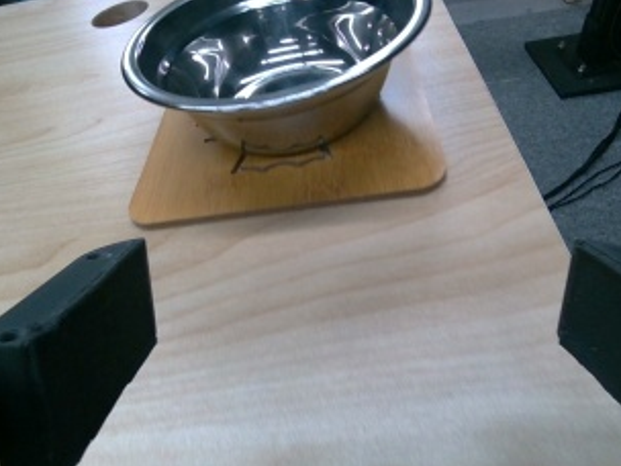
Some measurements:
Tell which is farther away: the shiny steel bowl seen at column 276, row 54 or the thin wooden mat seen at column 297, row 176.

The shiny steel bowl lies farther out.

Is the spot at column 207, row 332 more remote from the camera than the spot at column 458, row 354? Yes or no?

Yes

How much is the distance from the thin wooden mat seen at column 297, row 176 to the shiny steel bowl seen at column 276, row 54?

Roughly 9.6cm.

